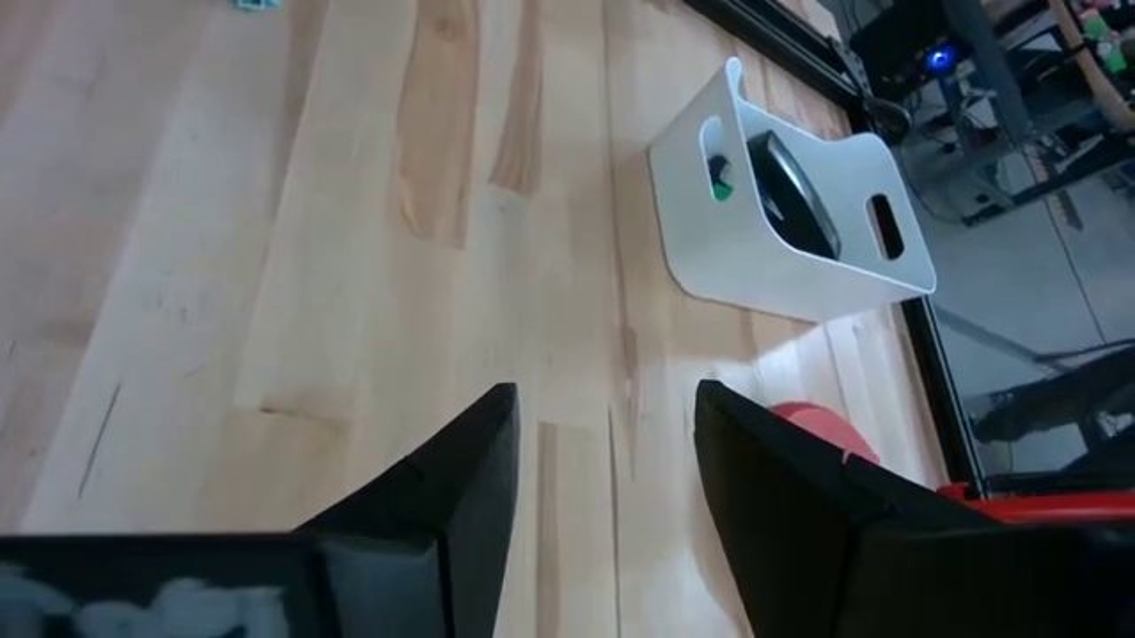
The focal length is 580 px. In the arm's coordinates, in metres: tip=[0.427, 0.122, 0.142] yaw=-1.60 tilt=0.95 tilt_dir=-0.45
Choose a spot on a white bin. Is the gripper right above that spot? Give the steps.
White bin: at (735, 264)
Spot straight below the gripper: (395, 516)
Gap right in the picture ≈ 0.171 m
Gap up in the picture ≈ 0.151 m
Picture right, in the arm's axes = (cos(yaw), sin(yaw)) = (cos(-1.60), sin(-1.60)) = (-0.029, -1.000)
Picture up, in the arm's axes = (-sin(yaw), cos(yaw)) = (1.000, -0.029)
Move = gap right × picture right + gap up × picture up = 0.171 × (-0.029, -1.000) + 0.151 × (1.000, -0.029) = (0.146, -0.175) m
Goal = tip + move = (0.427, 0.122) + (0.146, -0.175) = (0.573, -0.053) m
Length of the move = √(0.146² + (-0.175)²) = 0.228 m
Lined up (within 0.02 m)? 0.228 ≥ 0.02, so no
